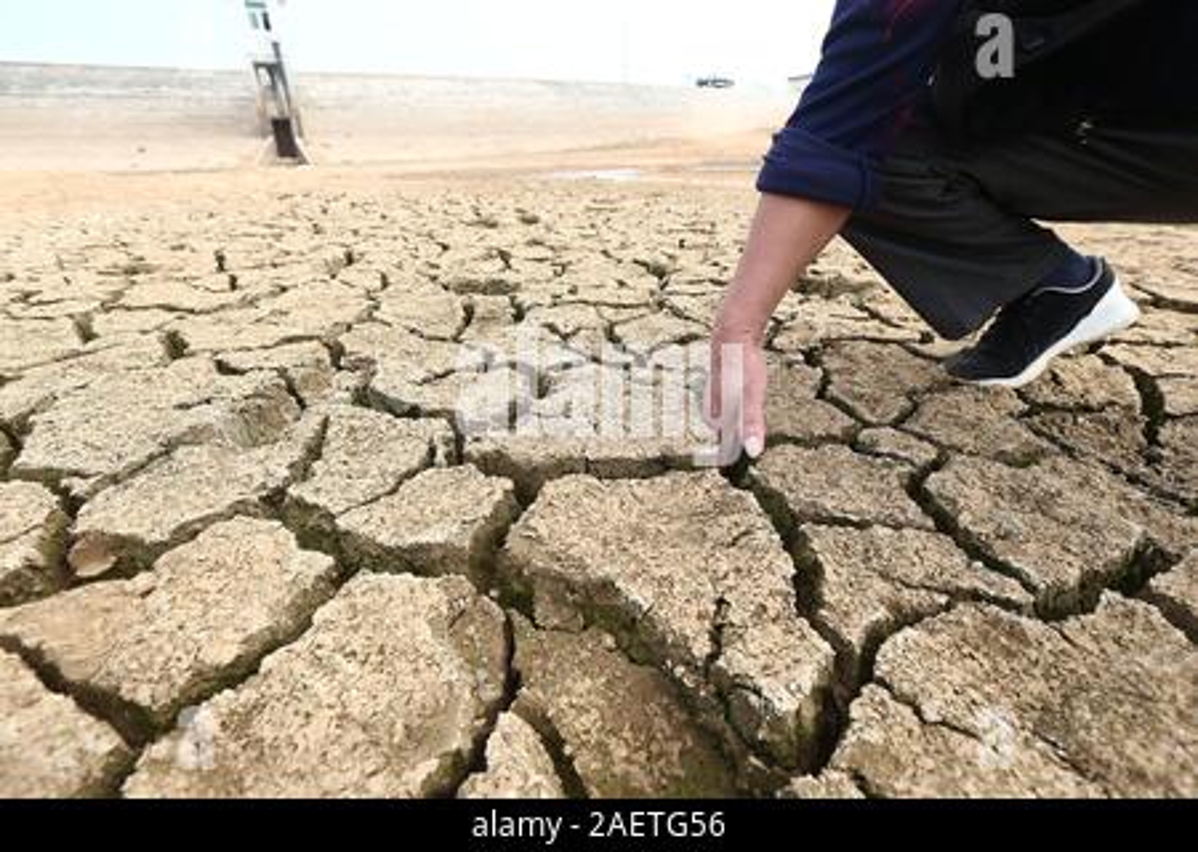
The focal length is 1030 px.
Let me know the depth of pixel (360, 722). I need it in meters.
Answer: approximately 0.937 meters
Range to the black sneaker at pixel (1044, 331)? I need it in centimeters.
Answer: approximately 146.5 centimeters
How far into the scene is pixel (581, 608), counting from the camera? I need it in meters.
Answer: approximately 1.103 meters
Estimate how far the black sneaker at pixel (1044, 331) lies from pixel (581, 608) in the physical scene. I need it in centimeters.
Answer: approximately 81.9 centimeters
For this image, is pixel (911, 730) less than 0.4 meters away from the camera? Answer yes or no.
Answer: no
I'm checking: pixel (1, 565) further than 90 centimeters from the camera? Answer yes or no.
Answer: yes
